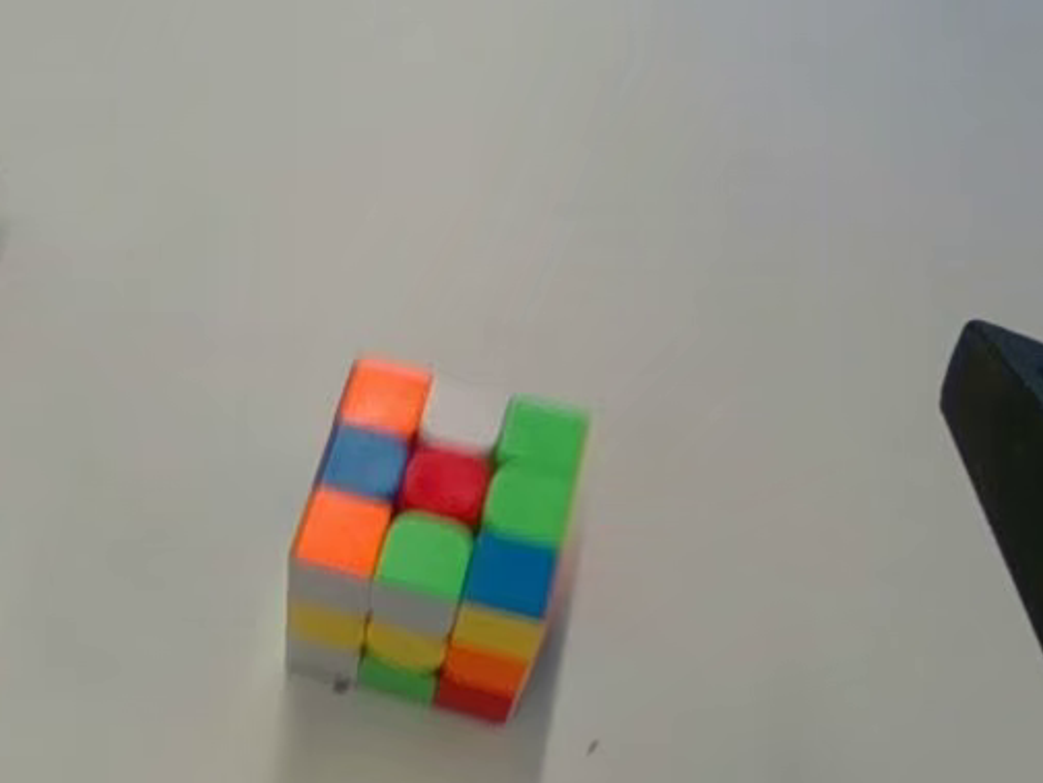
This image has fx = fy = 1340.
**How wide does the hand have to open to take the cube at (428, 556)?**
I'd estimate 5.6 centimetres.

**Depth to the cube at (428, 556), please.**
The camera is 28.1 centimetres from the cube at (428, 556).

